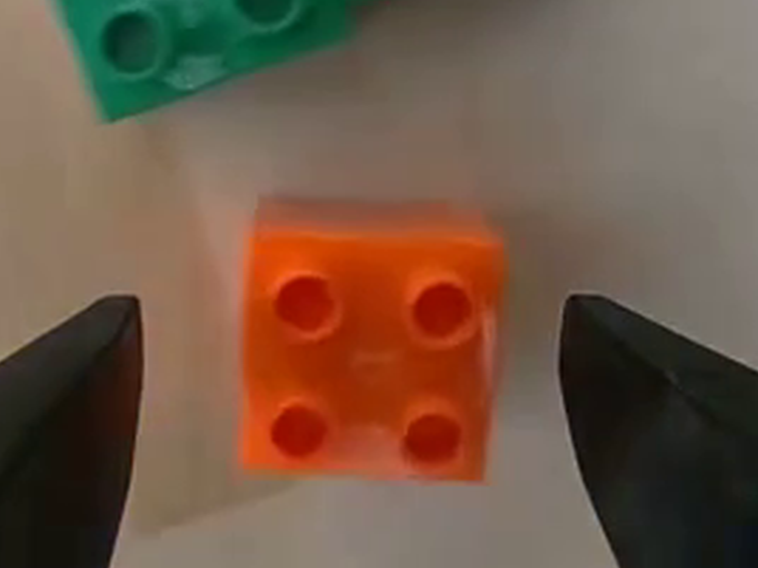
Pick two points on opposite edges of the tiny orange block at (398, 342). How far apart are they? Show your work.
Real size ≈ 3.1 cm
Edge pixels: (242, 335), (496, 347)
Size in the image = √((496 − 242)² + (347 − 335)²) = 254 px
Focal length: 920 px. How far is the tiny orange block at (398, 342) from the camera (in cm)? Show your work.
Depth = focal length × real size ÷ size in the image = 920 × 3.1 ÷ 254 = 11.2 cm
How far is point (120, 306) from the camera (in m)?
0.102
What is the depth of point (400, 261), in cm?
11.0
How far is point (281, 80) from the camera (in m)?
0.129
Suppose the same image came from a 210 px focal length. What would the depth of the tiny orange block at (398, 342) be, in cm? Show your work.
Depth = focal length × real size ÷ size in the image = 210 × 3.1 ÷ 254 = 2.6 cm
